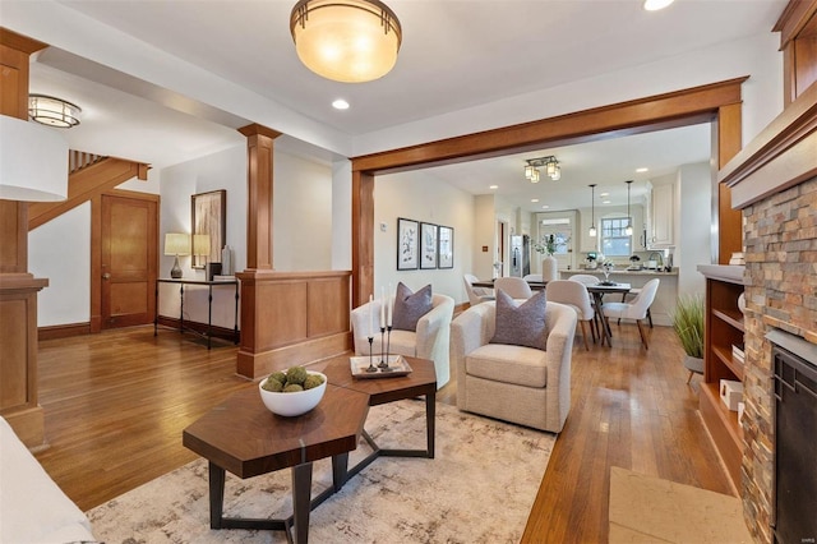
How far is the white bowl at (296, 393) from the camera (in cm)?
145.5
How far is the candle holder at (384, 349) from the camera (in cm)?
215.6
